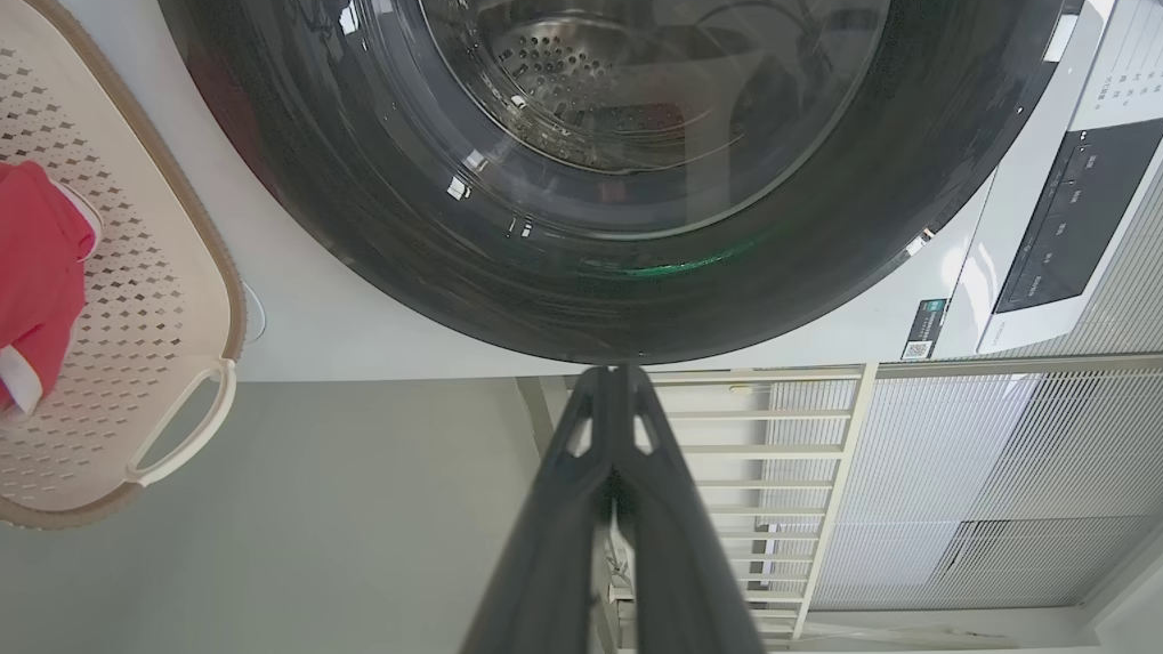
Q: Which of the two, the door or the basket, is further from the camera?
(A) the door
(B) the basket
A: (B)
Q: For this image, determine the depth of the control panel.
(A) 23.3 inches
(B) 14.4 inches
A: (B)
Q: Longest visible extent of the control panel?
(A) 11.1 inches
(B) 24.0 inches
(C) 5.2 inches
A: (C)
